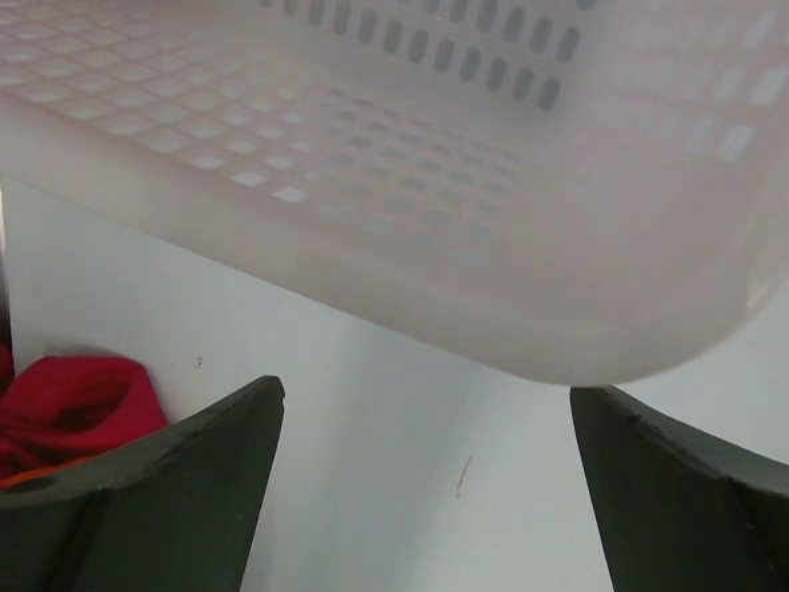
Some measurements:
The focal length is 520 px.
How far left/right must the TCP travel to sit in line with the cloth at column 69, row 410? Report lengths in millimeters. Left by 175 millimeters.
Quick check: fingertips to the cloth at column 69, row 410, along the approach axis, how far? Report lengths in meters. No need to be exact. ~0.05 meters.
